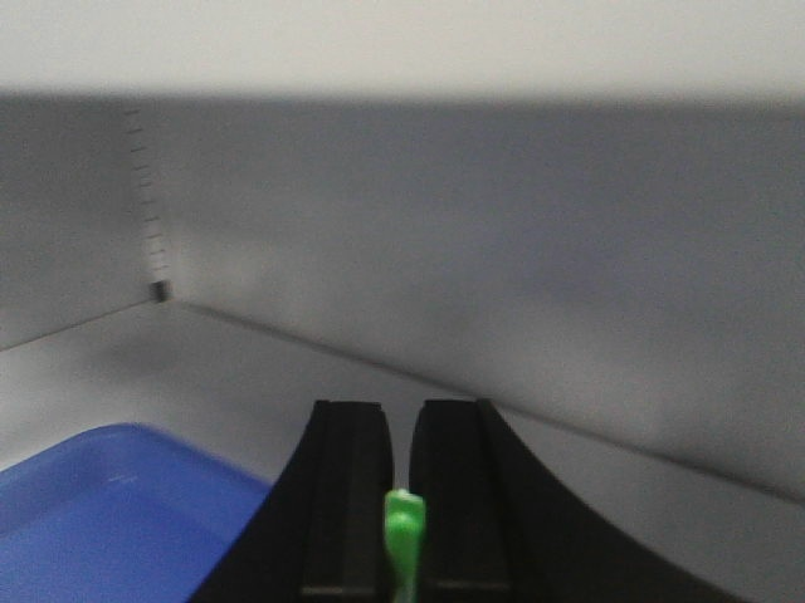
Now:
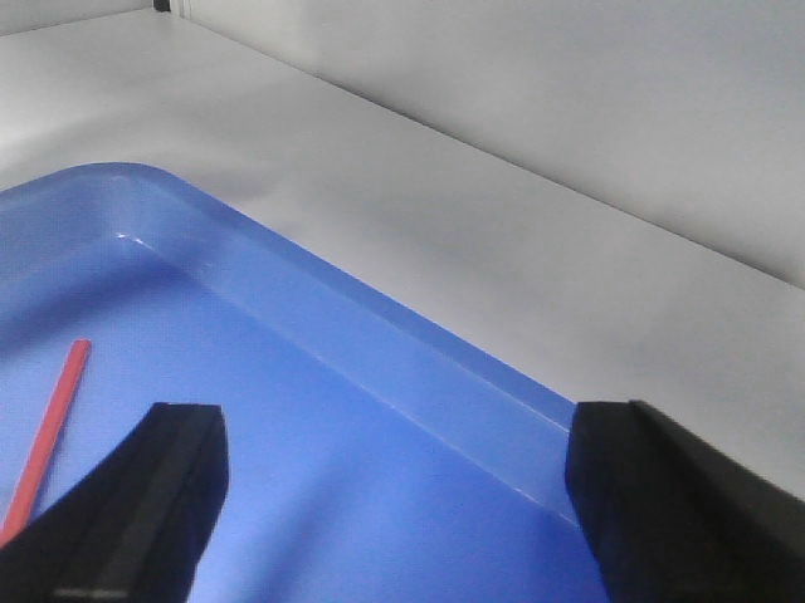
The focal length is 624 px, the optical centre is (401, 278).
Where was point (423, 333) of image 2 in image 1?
hidden
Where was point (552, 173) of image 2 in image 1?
[440, 385]
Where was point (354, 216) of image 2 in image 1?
[280, 439]
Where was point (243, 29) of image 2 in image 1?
[216, 307]
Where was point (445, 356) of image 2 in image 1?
hidden
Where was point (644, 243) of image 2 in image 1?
hidden
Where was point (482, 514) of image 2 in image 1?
out of view
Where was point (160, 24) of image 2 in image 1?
[155, 311]
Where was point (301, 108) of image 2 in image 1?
[253, 361]
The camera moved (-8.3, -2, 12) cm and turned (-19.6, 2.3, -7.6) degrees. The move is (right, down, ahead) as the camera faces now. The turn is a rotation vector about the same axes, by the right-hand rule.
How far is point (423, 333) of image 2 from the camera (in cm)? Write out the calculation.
In image 1: hidden, so can't triangulate
Depth ≈ 22.1 cm
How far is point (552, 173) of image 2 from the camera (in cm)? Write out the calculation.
In image 1: (440, 385)
Lens distortion: small
Without the rotation = (440, 385) rotated by (19.6, -2.3, 7.6) degrees = (415, 173)
Shift in x = 415 − 552 = -137 px
Pixels from centre = 415 − 401 = 14 px
Depth = (focal length × move right − pixels from centre × move ahead) / shift = (624 × (-8.3) − 14 × 12) / (-137) = (-5179.2 − 168) / (-137) = -5347.2 / (-137) = 39.0 cm
